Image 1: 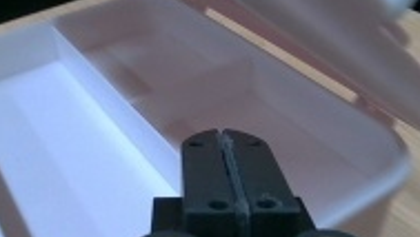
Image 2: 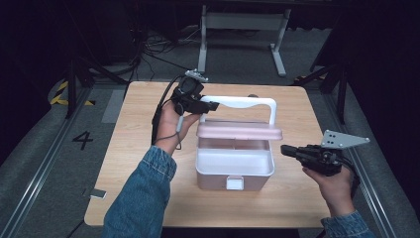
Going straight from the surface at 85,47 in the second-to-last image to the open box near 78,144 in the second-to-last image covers 9.1 centimetres.
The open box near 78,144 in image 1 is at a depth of 24.3 centimetres.
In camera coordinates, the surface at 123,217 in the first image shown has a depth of 20.5 centimetres.
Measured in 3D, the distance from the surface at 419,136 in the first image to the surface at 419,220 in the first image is 9.3 centimetres.
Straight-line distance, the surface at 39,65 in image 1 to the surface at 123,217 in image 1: 13.8 centimetres.
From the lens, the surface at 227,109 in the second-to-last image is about 25.8 centimetres away.
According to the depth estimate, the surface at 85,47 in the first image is 31.0 centimetres from the camera.
